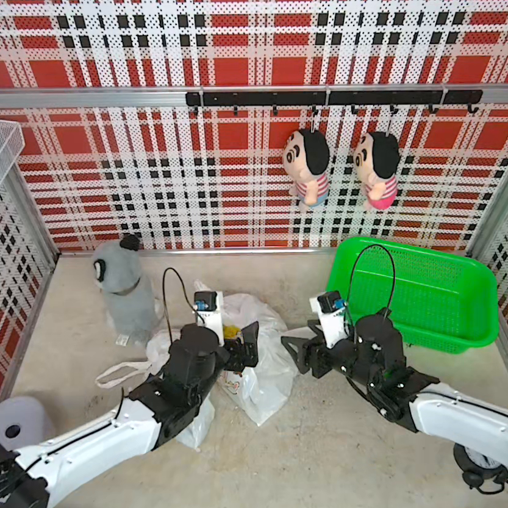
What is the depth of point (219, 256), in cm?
126.8
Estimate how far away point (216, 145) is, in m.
1.033
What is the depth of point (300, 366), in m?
0.779
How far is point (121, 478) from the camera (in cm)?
85.3
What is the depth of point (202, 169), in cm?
108.7
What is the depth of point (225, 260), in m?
1.258
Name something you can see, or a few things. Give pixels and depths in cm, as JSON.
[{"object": "blue-dressed hanging doll", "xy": [307, 150], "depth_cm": 92.8}, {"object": "grey plush dog toy", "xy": [130, 304], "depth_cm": 100.7}, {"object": "pink-dressed hanging doll", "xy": [377, 158], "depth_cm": 94.0}]
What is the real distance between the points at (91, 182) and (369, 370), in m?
0.823
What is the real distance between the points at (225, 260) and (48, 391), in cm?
56.0
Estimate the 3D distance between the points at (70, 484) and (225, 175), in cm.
81.4
